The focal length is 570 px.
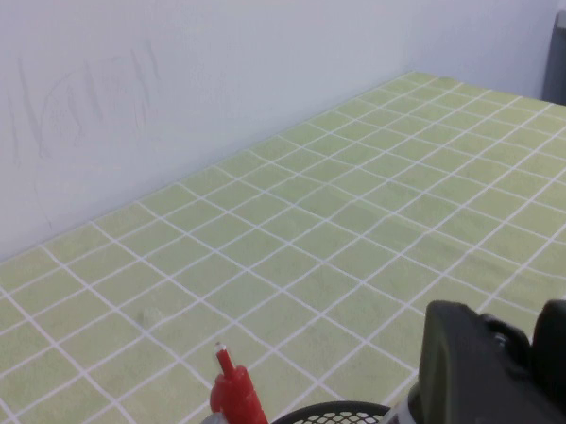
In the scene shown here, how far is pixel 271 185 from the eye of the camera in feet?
1.867

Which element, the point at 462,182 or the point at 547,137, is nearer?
the point at 462,182

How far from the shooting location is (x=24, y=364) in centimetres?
39.0

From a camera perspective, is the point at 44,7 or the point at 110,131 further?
the point at 110,131

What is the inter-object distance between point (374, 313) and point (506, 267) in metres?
0.116

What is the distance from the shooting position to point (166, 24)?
1.758 feet

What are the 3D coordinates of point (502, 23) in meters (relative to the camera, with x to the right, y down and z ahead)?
(0.363, -0.314, 0.966)

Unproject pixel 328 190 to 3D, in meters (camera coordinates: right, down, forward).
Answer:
(0.044, -0.021, 0.555)

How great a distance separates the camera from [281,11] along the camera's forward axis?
0.626 m

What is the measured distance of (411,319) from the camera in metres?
0.400

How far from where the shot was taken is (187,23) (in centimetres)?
55.1

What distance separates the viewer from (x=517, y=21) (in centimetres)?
100.3

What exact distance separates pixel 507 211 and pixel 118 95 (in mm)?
363

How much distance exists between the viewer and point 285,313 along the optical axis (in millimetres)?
412

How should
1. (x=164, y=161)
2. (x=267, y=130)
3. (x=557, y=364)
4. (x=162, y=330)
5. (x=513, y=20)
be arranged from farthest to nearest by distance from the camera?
(x=513, y=20) → (x=267, y=130) → (x=164, y=161) → (x=162, y=330) → (x=557, y=364)

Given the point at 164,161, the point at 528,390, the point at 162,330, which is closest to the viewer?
the point at 528,390

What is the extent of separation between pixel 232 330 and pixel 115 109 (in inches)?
9.81

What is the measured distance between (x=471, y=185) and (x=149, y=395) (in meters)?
0.352

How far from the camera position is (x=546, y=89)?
47.08 inches

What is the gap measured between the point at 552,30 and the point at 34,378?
1.100m

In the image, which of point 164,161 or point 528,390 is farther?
point 164,161

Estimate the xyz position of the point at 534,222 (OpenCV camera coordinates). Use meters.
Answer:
(0.213, 0.009, 0.490)

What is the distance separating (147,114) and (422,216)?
27.6 centimetres
